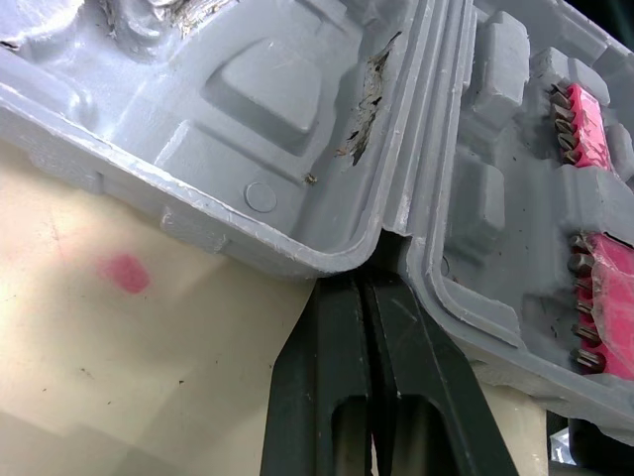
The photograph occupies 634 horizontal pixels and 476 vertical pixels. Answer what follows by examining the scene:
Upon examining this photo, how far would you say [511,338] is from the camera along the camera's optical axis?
84 mm

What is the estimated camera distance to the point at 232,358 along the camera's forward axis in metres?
0.080

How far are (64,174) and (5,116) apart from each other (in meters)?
0.014

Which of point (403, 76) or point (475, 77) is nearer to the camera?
point (403, 76)

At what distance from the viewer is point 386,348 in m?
0.063

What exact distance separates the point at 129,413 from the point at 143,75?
7.3cm

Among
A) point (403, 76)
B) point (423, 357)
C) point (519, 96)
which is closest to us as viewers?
point (423, 357)

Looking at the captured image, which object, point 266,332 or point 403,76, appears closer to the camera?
point 266,332

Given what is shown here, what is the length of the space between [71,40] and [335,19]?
81 mm

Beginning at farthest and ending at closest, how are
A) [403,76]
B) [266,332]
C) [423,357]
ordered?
[403,76]
[266,332]
[423,357]

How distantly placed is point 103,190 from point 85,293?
0.068 ft

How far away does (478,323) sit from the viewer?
8.0cm

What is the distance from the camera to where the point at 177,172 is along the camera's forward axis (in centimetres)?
8.5

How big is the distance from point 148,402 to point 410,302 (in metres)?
0.053

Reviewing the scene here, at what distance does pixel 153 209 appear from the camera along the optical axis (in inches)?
3.04

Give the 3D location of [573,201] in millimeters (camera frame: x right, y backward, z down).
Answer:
(85, -129, -13)

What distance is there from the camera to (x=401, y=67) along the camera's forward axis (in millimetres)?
110

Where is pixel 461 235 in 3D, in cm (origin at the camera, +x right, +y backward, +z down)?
(3.9, -10.7, -0.2)

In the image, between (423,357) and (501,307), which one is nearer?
(423,357)

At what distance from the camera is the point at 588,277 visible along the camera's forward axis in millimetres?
118

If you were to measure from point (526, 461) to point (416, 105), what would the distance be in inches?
3.82

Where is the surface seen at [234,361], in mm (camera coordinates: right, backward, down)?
(-17, -80, 25)

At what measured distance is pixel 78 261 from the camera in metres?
0.074
